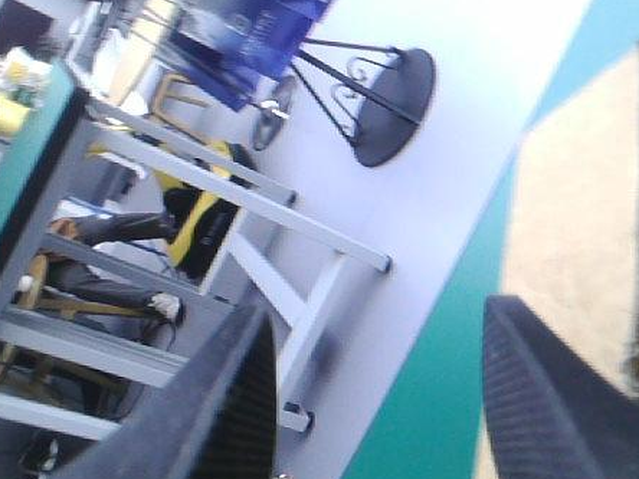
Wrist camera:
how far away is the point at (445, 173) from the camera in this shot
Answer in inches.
Approx. 82.2 inches
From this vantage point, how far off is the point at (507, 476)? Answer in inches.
Approx. 4.2 inches
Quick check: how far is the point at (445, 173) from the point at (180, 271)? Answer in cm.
Approx. 180.4 centimetres
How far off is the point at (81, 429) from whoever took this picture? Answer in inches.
Approx. 75.8 inches
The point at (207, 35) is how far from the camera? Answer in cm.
Approx. 221.1 centimetres
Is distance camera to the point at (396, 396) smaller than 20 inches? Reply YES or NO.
NO
